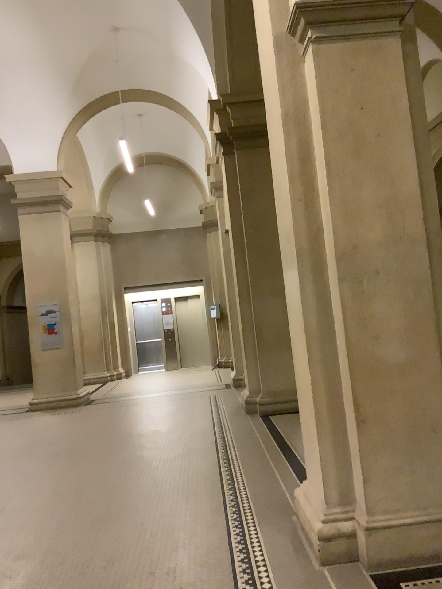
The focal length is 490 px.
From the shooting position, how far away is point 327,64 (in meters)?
2.88

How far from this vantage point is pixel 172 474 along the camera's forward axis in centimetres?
469

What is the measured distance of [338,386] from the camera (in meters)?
2.91

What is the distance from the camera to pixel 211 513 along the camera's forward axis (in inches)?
145

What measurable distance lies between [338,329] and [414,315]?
435 millimetres

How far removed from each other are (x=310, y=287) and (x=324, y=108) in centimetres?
106

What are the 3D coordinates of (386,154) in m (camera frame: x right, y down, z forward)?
(0.97, -0.78, 2.86)

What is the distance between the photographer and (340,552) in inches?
110

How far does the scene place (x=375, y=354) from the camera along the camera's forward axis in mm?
2787

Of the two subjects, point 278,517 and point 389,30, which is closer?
point 389,30

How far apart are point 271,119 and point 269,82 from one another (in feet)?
0.90

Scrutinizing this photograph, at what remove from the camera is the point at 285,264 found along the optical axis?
313 cm

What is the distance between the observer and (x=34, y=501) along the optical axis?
4.25 metres

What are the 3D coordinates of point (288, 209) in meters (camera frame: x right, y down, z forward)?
(0.42, -0.49, 3.05)

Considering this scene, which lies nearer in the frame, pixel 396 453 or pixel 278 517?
pixel 396 453

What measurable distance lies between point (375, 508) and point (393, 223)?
5.32ft

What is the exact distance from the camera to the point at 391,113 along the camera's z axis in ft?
9.45

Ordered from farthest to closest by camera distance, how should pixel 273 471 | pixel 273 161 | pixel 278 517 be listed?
pixel 273 471, pixel 278 517, pixel 273 161

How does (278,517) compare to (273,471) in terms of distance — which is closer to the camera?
(278,517)

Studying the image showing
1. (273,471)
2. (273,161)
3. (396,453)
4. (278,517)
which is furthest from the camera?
(273,471)

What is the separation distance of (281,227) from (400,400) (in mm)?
1250

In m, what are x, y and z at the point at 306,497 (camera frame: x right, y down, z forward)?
(0.57, 1.37, 3.21)

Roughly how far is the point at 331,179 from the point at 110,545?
279cm
